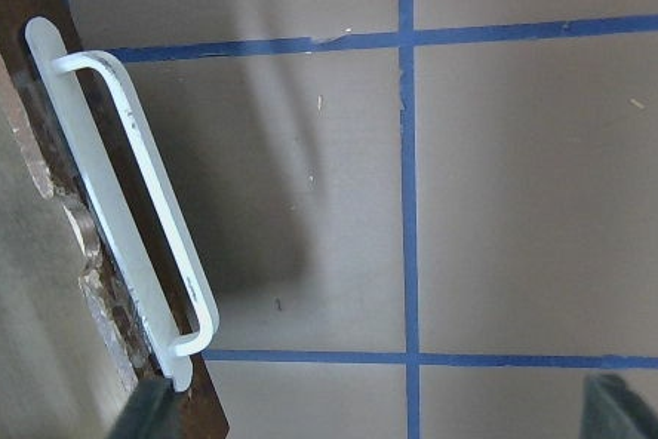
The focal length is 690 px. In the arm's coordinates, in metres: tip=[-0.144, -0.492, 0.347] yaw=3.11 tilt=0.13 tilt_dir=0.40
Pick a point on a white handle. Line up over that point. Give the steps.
White handle: pixel (58, 65)
Where the gripper would land: (411, 156)
Offset right in the image ~ -0.163 m
Offset up in the image ~ 0.069 m
Image right, in the arm's axes = (cos(yaw), sin(yaw)) = (cos(3.11), sin(3.11)) = (-1.000, 0.032)
Image up, in the arm's axes = (-sin(yaw), cos(yaw)) = (-0.032, -1.000)
Move = offset right * image right + offset up * image up = -0.163 * (-1.000, 0.032) + 0.069 * (-0.032, -1.000) = (0.161, -0.074) m
Goal = tip + move = (-0.144, -0.492) + (0.161, -0.074) = (0.017, -0.566) m
Distance to move = sqrt(0.161**2 + (-0.074)**2) = 0.177 m
Lined up to begin with (within 0.02 m)? 0.177 >= 0.02, so no
